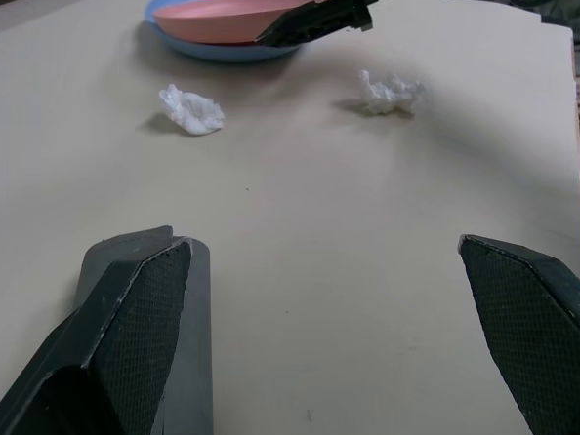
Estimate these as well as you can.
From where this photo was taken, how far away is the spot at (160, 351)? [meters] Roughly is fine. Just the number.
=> 0.08
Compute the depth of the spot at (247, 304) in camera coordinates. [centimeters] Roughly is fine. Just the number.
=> 20
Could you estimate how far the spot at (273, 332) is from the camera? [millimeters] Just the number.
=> 195
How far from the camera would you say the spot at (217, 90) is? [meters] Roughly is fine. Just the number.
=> 0.36
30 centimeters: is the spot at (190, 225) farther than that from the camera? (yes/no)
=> no
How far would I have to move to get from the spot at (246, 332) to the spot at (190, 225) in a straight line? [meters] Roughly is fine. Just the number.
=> 0.08
